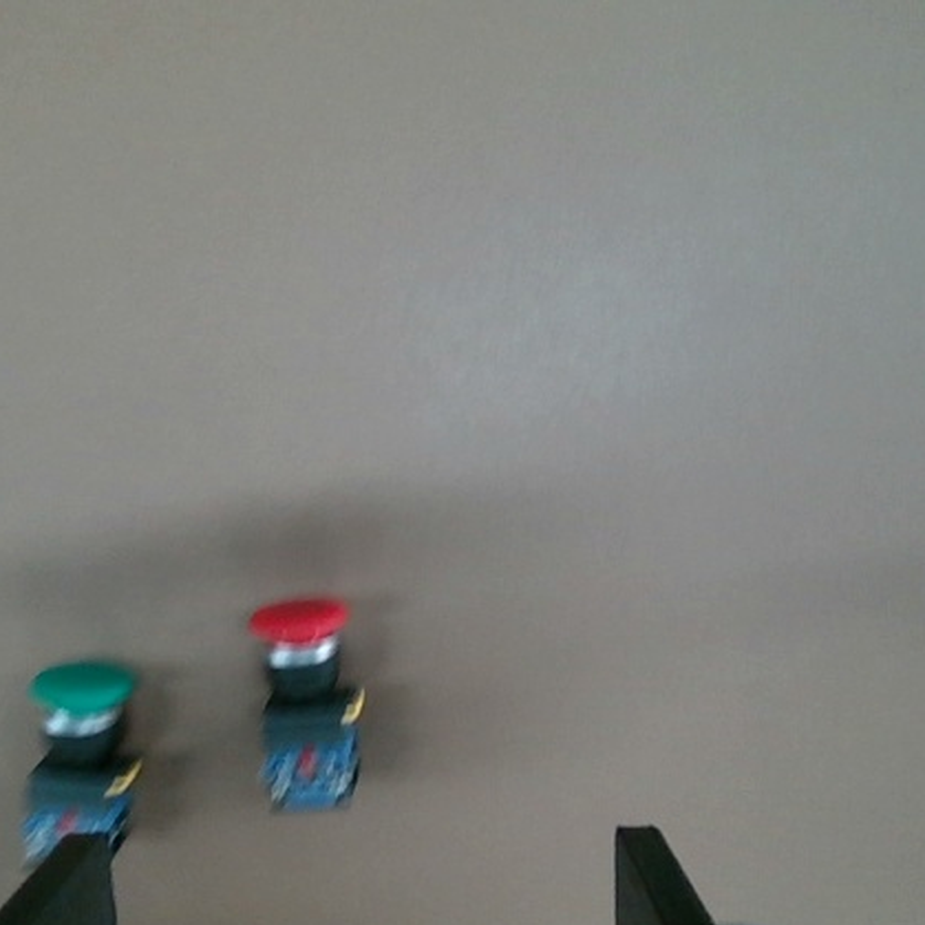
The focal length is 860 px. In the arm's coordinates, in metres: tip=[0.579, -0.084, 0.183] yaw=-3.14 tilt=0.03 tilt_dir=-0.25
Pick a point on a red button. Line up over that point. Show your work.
Red button: at (305, 705)
Spot straight below the gripper: (402, 628)
Error right in the image ≈ -0.038 m
Error up in the image ≈ -0.026 m
Image right, in the arm's axes = (cos(yaw), sin(yaw)) = (cos(-3.14), sin(-3.14)) = (-1.000, -0.002)
Image up, in the arm's axes = (-sin(yaw), cos(yaw)) = (0.002, -1.000)
Move = error right × image right + error up × image up = -0.038 × (-1.000, -0.002) + (-0.026) × (0.002, -1.000) = (0.038, 0.026) m
Goal = tip + move = (0.579, -0.084) + (0.038, 0.026) = (0.617, -0.058) m
Distance to move = √(0.038² + 0.026²) = 0.046 m
Already lined up (within 0.02 m)? 0.046 ≥ 0.02, so no
